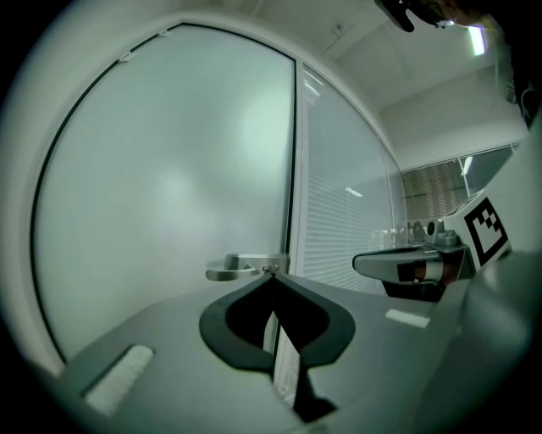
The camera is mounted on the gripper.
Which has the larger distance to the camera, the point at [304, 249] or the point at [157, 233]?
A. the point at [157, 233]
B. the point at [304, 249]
B

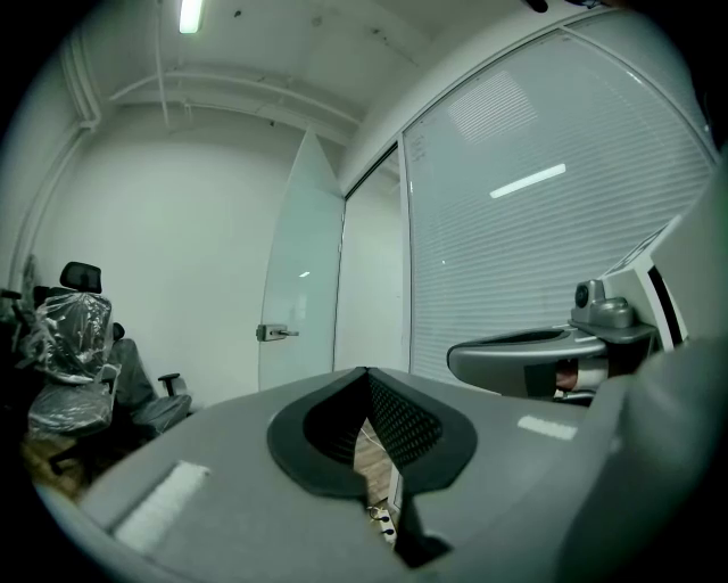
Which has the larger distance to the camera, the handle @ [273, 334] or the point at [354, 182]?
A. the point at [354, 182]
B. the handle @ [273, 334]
A

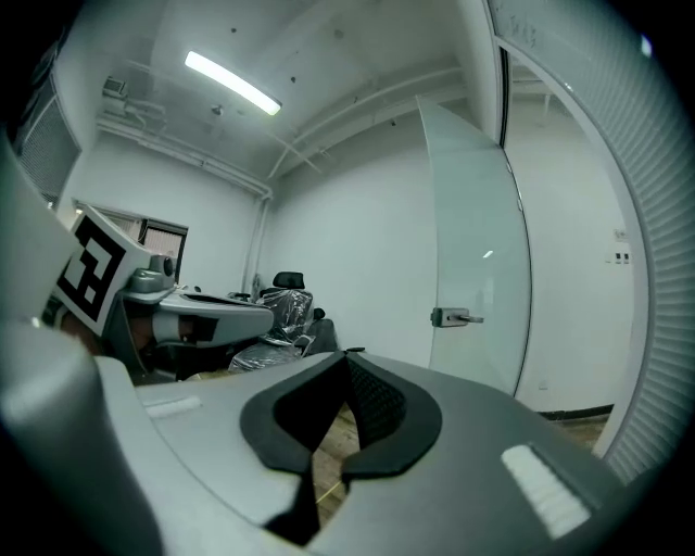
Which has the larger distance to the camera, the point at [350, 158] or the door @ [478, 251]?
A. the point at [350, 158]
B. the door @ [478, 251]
A

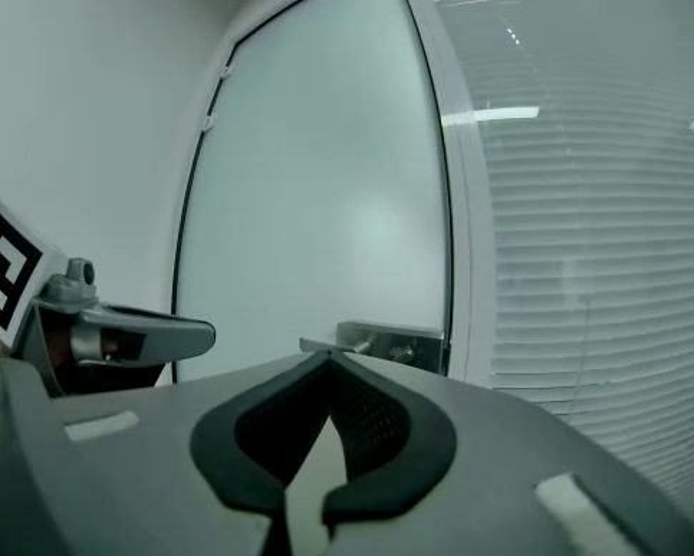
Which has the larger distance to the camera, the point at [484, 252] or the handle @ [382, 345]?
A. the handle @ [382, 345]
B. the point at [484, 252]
A

